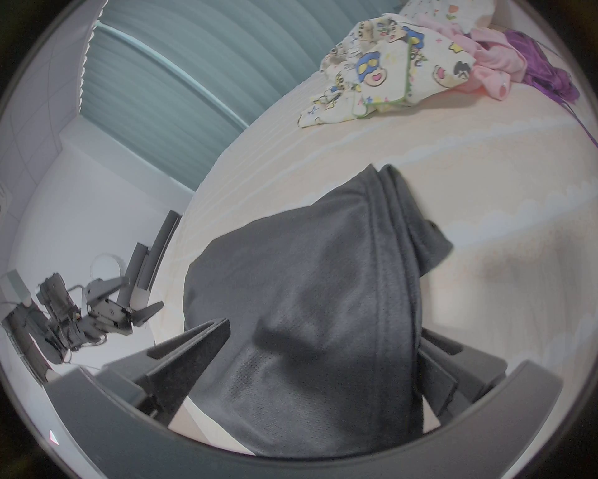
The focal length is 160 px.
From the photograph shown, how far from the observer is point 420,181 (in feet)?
0.315

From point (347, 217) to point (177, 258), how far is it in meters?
0.639

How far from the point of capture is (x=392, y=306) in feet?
0.230

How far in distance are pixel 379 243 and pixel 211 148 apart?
213.0 cm

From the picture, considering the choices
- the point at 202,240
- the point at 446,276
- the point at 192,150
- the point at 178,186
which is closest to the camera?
the point at 446,276

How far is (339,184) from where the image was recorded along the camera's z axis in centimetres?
14.7

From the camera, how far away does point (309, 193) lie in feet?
0.559

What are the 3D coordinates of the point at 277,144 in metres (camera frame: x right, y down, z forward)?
(-0.049, -0.217, 0.333)

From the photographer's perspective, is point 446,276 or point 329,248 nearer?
point 446,276

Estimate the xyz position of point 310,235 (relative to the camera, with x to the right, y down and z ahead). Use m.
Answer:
(0.009, -0.003, 0.122)

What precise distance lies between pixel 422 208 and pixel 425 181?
2.4 centimetres

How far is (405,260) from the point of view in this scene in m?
0.077

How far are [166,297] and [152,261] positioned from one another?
6.514 feet

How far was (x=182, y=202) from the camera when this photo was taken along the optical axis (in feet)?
6.929

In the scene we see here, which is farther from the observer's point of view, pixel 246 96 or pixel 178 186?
pixel 178 186

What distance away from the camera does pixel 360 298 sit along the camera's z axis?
3.14 inches

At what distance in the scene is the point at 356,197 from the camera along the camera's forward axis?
0.374 ft

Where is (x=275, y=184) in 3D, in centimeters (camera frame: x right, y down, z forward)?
(-3.4, -8.3, 23.5)

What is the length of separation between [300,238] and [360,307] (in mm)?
67

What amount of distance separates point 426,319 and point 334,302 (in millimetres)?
51

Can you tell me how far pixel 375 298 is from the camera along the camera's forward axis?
76mm

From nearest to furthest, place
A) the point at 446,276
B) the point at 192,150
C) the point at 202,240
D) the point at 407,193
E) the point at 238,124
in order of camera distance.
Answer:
the point at 446,276
the point at 407,193
the point at 202,240
the point at 238,124
the point at 192,150

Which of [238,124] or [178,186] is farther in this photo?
[178,186]
